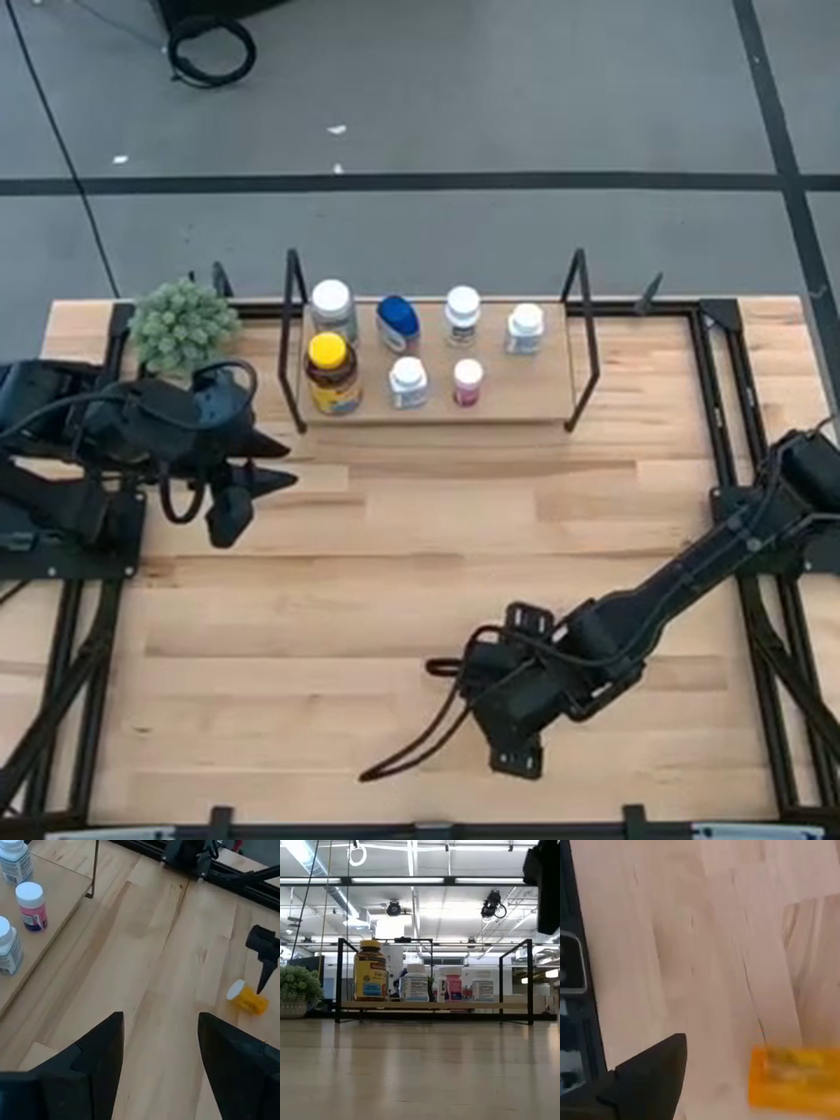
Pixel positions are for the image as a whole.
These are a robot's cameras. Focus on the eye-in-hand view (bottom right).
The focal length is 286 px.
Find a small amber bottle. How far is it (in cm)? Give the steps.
Position in the image: (801, 1083)
Endpoints: (802, 1115), (803, 1047)
Apparent span = √((803 − 802)² + (1115 − 1047)²) = 68 px
Real span ≈ 4.5 cm
Distance from the camera = focal length × real span / apparent span = 286 × 4.5 / 68 = 18.9 cm
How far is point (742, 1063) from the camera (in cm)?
20.0
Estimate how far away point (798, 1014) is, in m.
0.194
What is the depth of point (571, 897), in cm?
21.9
